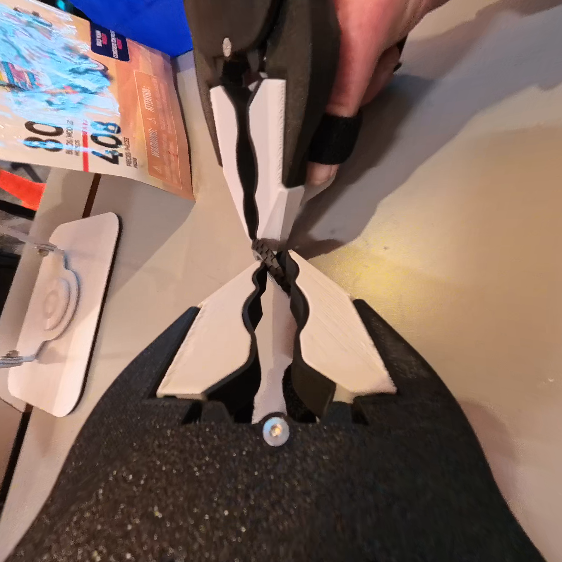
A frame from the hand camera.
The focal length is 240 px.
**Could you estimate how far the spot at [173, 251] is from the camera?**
22.8 cm

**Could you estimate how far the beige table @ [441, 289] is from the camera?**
12.8 cm

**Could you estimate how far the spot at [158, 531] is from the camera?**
3.9 cm

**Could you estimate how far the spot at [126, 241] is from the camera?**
26.6 cm

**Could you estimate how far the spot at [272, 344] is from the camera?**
16.3 cm

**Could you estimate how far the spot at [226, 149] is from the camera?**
14.0 cm

